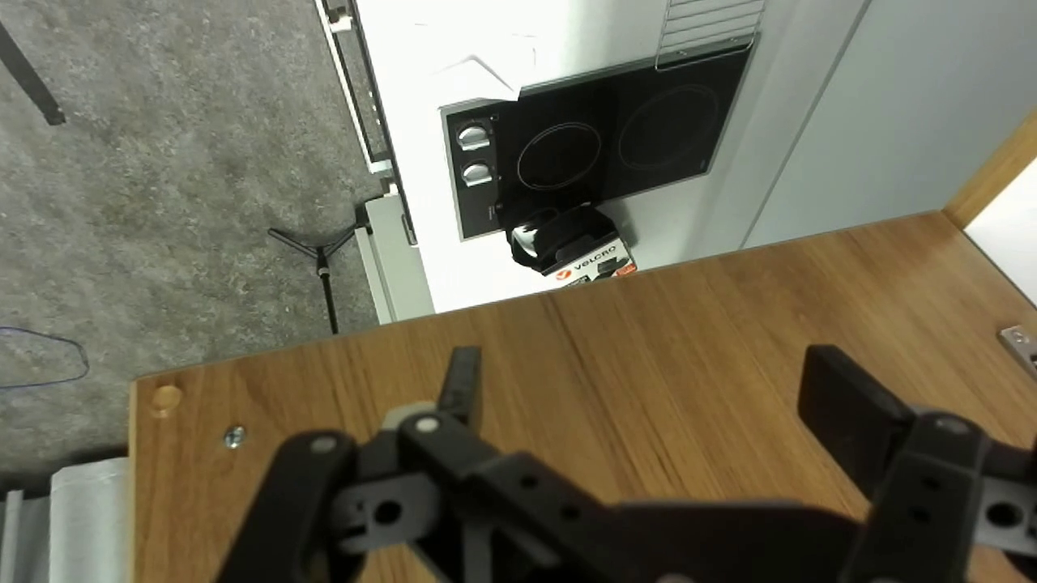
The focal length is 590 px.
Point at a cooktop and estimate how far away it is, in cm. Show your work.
Pixel: (606, 134)
Endpoints: (453, 177), (734, 98)
Apparent size = √((734 - 453)² + (177 - 98)²) = 292 px
Physical size ≈ 47.6 cm
Depth = focal length × physical size / apparent size = 590 × 47.6 / 292 = 96.2 cm
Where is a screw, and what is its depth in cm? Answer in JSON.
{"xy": [236, 434], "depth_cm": 23.4}
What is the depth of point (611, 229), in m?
1.023
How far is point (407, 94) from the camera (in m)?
0.774
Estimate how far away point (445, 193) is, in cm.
93.0
